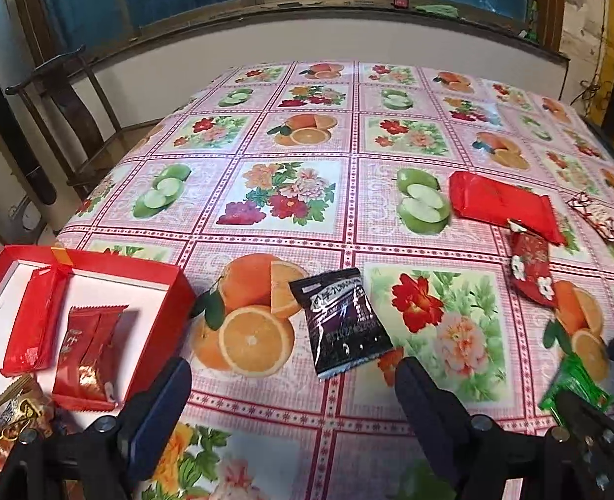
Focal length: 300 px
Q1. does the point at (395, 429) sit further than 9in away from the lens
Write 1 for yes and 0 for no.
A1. 0

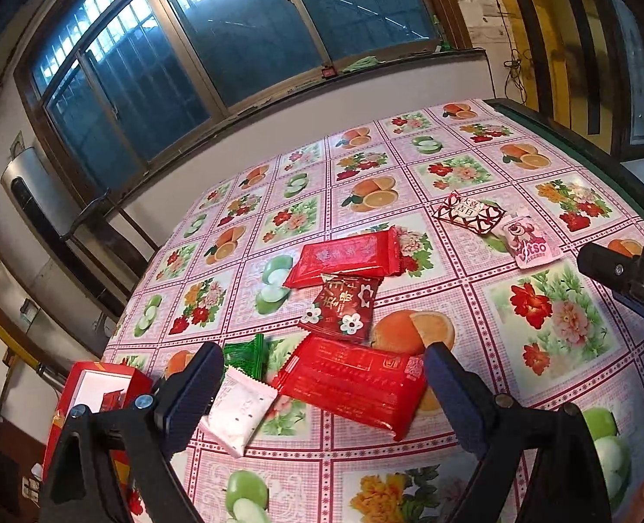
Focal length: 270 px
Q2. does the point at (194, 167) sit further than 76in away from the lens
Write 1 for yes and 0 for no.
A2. 0

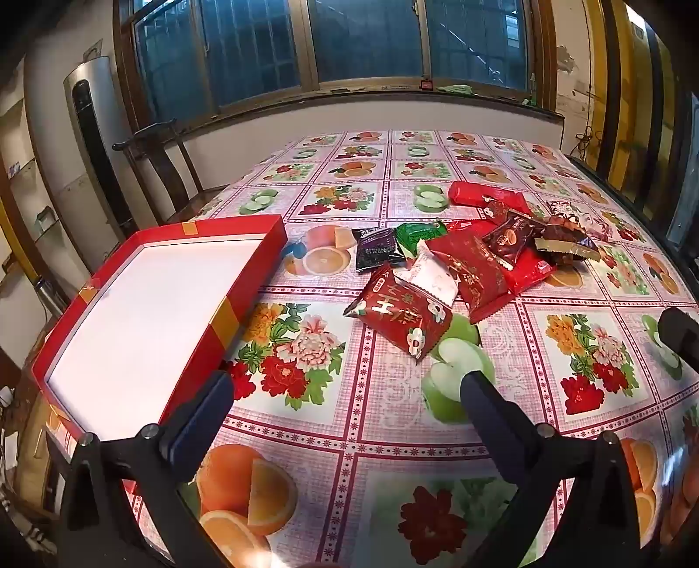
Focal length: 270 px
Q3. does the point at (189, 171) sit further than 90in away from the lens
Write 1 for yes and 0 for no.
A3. 0

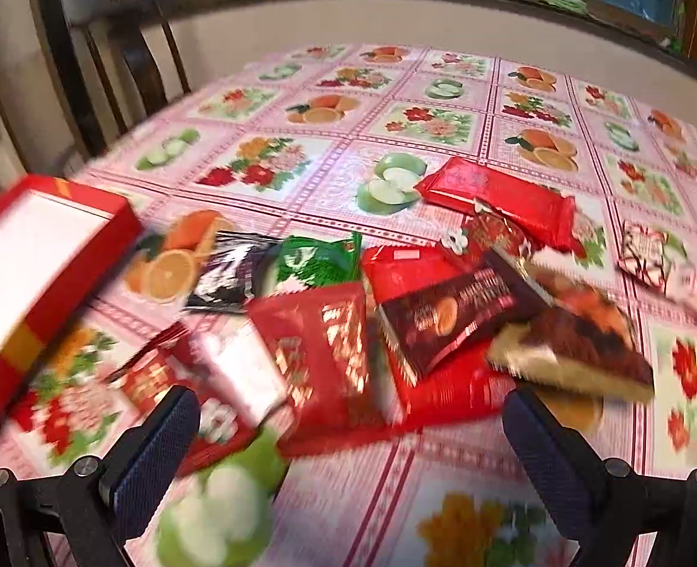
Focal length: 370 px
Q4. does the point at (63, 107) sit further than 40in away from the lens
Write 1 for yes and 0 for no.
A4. 1

